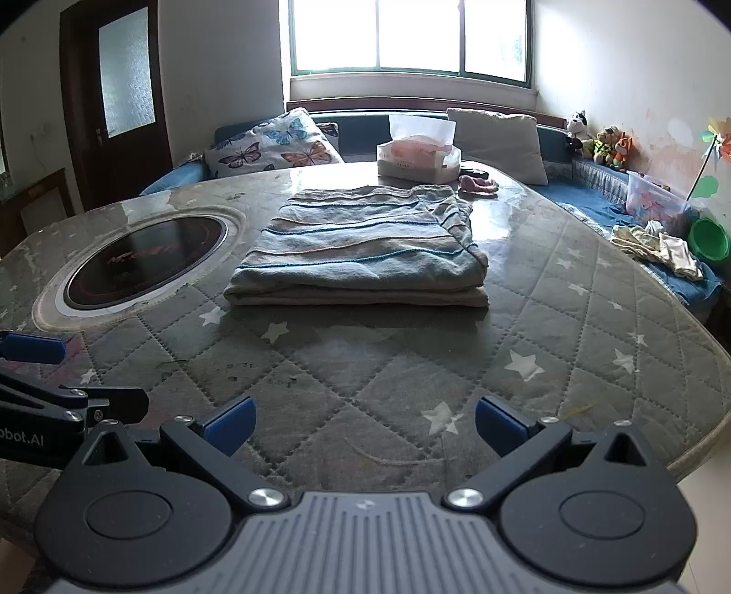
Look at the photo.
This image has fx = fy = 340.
If I'm looking through this camera, how far away is the towel at (361,247), in cm? No need to be exact. Don't use digits.
=> Twenty-seven centimetres.
Check if the spot at (611,260) is closer to camera than the spot at (106,148). (Y/N)
=> Y.
How much distance separates the camera from the spot at (500,151), in cm? No need to be exact. Don't use digits.
=> One hundred seventy centimetres.
Estimate how far the towel at (361,247) lies from the spot at (479,91) in the physical scene. Give it in cm. No need to be exact. Don't use digits.
=> Two hundred seventy-eight centimetres.
Tell me the distance from the camera to the spot at (479,91). Give it in cm. No need to be exact. Don't use digits.
=> Two hundred twenty-one centimetres.
what depth is the spot at (614,373) at
Give it in cm. No need to be exact. Don't use digits.
=> Nineteen centimetres.
Which one's nearer, the spot at (306,376) or the spot at (524,243)?
=> The spot at (306,376).
